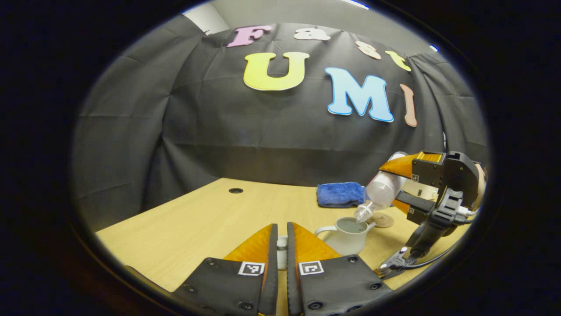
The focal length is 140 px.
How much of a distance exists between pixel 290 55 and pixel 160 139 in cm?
90.6

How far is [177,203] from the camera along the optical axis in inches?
12.57

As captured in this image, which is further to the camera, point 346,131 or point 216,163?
point 216,163

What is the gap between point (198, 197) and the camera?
1.310 feet

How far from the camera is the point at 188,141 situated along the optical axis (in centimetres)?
60.4

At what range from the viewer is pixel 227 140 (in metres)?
0.610

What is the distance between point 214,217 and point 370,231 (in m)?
0.389

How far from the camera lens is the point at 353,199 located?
0.397 metres

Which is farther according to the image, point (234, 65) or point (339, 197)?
point (234, 65)

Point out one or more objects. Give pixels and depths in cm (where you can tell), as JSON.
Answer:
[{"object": "round cork coaster", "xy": [382, 220], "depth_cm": 28.4}, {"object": "small pale teapot lid", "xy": [282, 252]}, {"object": "light wooden counter", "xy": [197, 219], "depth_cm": 27.0}, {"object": "folded blue towel", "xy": [340, 194], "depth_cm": 44.1}]

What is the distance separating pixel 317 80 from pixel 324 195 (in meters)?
0.606

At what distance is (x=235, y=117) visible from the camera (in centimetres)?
59.5

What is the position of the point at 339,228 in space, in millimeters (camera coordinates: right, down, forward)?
(98, 124, 190)

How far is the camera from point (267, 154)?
2.049 feet

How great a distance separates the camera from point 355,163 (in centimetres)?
60.5

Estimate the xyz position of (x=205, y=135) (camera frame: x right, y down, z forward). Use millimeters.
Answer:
(-357, -141, 603)

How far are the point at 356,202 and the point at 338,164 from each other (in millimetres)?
258
